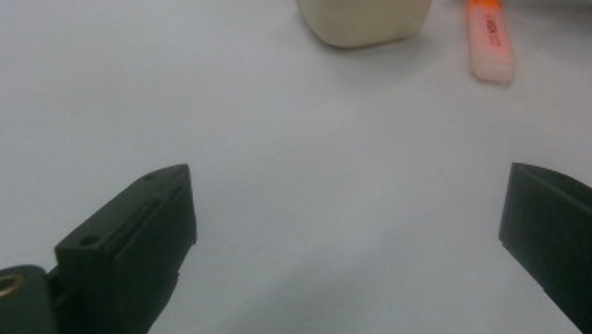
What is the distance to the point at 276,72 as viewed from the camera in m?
0.228

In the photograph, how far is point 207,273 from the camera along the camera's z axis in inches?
5.66

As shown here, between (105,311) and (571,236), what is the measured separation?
3.50 inches

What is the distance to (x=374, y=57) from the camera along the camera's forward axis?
0.237 meters

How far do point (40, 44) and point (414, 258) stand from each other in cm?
27.4

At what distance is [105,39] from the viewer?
0.836ft

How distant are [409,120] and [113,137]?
159 mm

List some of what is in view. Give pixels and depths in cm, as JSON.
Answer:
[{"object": "highlighter", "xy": [489, 37], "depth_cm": 22.7}, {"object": "cup", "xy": [368, 0], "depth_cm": 21.1}]

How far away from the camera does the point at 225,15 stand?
0.903ft

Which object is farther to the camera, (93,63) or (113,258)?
(93,63)

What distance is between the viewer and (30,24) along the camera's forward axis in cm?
26.8

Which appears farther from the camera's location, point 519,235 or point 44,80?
point 44,80

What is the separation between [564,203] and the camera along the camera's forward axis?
0.072 m

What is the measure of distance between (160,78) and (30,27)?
0.124 m

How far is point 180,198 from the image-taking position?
87mm

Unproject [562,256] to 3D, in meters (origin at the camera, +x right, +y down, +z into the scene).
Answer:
(0.055, 0.019, 0.072)

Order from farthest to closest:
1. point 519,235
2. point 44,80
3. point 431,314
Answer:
1. point 44,80
2. point 431,314
3. point 519,235

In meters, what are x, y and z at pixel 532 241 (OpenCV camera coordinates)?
(0.055, 0.017, 0.081)
